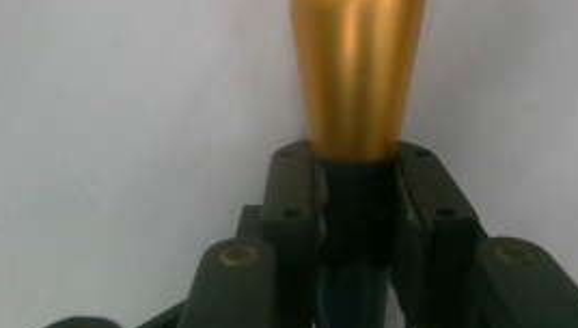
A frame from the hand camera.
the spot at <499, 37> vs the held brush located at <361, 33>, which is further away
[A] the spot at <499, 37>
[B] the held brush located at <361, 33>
A
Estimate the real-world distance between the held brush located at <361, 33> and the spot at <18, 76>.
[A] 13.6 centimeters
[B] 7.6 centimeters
B
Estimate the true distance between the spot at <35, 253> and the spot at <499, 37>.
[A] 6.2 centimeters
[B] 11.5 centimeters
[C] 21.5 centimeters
B
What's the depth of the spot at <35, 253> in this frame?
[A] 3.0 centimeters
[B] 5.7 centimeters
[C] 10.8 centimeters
C
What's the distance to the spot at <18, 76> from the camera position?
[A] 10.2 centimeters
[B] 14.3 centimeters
A
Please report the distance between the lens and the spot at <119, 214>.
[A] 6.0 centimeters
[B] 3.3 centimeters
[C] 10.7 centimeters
C
